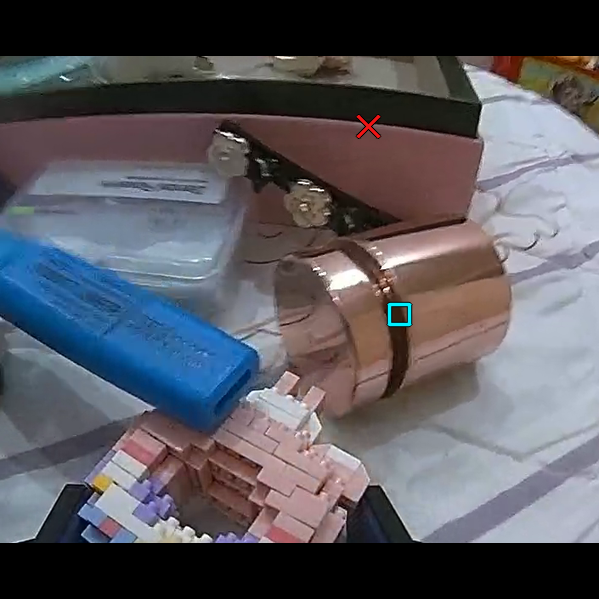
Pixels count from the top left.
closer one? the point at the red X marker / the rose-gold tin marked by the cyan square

The point at the red X marker and the rose-gold tin marked by the cyan square differ in depth, and the closer of them is the rose-gold tin marked by the cyan square.

